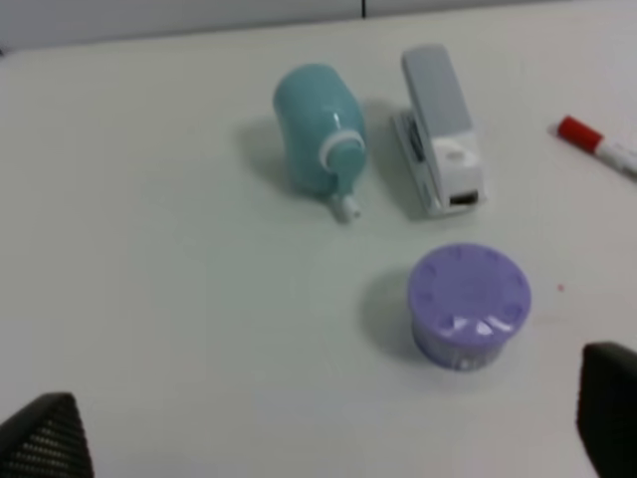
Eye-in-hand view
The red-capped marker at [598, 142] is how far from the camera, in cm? 50.8
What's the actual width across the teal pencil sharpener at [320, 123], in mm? 63
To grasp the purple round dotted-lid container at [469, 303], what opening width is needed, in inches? 2.8
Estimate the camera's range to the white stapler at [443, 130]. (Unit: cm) 44.9
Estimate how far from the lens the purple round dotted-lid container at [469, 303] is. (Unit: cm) 36.9
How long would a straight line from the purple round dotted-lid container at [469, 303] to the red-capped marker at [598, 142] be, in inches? 9.1
